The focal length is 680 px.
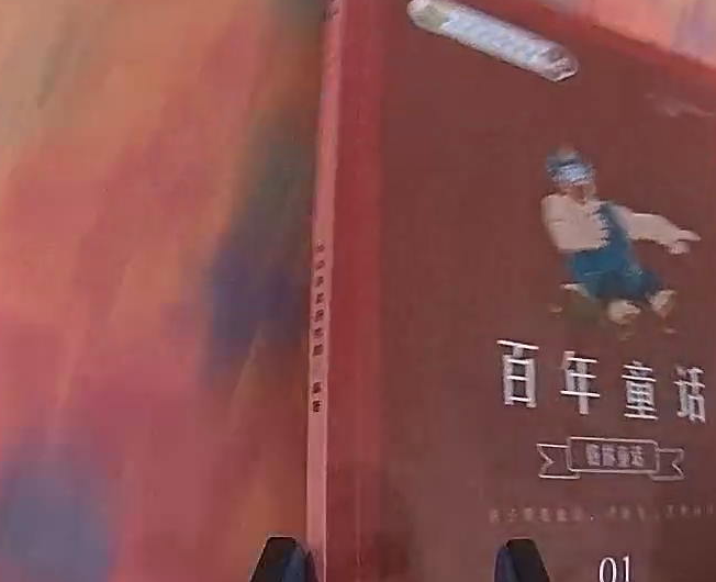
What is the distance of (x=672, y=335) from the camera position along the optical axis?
0.17 m

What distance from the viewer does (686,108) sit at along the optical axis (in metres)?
0.20

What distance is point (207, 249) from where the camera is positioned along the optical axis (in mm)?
156

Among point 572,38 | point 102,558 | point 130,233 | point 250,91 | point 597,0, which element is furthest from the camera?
point 597,0

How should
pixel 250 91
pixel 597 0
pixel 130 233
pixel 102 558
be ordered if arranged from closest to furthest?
pixel 102 558
pixel 130 233
pixel 250 91
pixel 597 0

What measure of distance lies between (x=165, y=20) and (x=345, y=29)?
0.162 feet

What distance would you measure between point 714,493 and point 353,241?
0.12 meters

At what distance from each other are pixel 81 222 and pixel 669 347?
0.494 feet

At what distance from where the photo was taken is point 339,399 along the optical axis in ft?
0.42

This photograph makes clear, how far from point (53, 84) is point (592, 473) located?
162mm

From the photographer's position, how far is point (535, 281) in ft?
0.51

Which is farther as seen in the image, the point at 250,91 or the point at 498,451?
the point at 250,91

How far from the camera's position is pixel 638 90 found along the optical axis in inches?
7.76

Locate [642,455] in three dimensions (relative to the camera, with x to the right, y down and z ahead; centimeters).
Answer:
(7.0, 3.9, 15.3)

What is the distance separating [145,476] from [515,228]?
0.10 metres

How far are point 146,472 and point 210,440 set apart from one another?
0.052 feet

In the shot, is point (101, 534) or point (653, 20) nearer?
point (101, 534)

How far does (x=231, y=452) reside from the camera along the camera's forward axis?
0.14 meters

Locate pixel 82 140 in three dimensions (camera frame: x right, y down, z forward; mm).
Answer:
(-66, -38, 152)

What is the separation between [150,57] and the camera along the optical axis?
0.17 meters

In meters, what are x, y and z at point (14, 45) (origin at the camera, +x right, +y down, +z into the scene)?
(-0.089, -0.066, 0.152)

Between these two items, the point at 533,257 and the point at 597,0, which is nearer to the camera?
the point at 533,257

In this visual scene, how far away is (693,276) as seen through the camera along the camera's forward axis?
17.8cm
